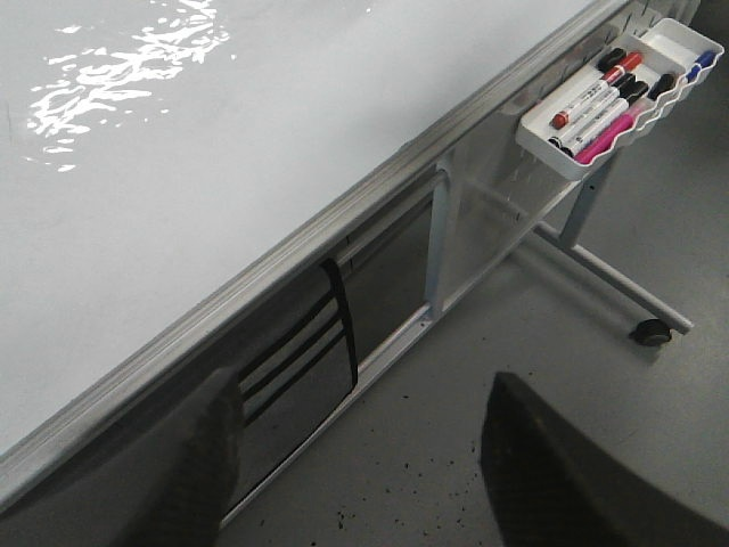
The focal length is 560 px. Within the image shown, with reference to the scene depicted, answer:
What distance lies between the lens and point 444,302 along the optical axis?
0.750m

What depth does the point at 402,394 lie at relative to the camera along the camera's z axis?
3.654 feet

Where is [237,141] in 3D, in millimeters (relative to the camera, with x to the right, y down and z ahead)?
(-69, -59, 306)

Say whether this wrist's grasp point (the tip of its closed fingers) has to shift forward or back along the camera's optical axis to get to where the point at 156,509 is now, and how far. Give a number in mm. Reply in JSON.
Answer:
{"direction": "back", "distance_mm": 49}

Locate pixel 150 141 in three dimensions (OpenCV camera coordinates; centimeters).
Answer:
(-10.7, -5.4, 28.2)

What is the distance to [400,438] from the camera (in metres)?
1.067

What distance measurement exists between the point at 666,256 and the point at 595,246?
15.2 cm

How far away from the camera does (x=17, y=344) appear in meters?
0.267

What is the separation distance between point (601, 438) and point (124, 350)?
0.997 m

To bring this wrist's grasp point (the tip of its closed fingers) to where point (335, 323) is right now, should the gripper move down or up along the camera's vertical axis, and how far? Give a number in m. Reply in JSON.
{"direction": "down", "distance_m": 0.033}

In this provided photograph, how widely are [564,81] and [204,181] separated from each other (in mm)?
446

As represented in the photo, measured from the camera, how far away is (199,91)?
0.291m

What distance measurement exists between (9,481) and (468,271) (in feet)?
1.892

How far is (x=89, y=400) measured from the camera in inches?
11.35

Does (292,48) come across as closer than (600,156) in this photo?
Yes

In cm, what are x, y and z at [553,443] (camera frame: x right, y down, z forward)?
(2.8, 2.9, 8.5)

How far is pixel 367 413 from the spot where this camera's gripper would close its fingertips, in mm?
1021

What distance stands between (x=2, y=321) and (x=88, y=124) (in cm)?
9.9

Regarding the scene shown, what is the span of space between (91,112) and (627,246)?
1246 mm

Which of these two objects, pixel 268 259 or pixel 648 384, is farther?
pixel 648 384

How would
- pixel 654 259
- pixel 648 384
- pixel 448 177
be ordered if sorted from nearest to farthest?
pixel 448 177 < pixel 648 384 < pixel 654 259

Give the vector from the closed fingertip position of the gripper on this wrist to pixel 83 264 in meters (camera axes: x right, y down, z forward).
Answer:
(-0.137, -0.026, 0.159)

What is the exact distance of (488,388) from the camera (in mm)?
1116

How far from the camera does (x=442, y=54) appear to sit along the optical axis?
1.218 ft

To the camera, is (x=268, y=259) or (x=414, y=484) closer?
(x=268, y=259)

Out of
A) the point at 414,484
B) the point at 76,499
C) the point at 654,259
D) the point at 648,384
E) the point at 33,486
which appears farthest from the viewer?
the point at 654,259

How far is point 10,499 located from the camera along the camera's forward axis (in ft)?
0.909
